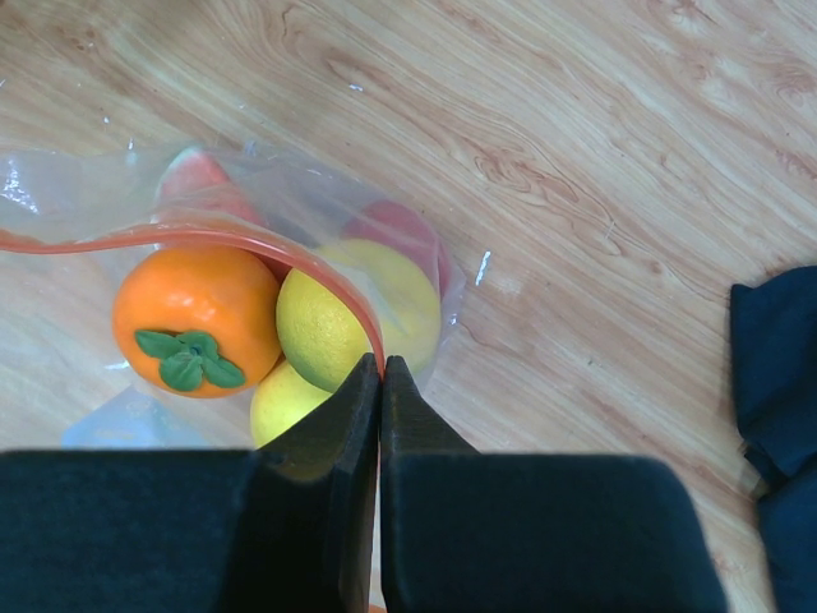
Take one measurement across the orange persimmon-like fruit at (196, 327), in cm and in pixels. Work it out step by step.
Actual span ≈ 7.6 cm
Endpoints: (193, 246), (199, 398)
Span in pixels = sqrt((199 - 193)^2 + (398 - 246)^2) = 152 px
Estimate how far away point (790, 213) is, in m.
0.39
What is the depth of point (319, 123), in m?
0.35
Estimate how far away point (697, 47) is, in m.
0.38
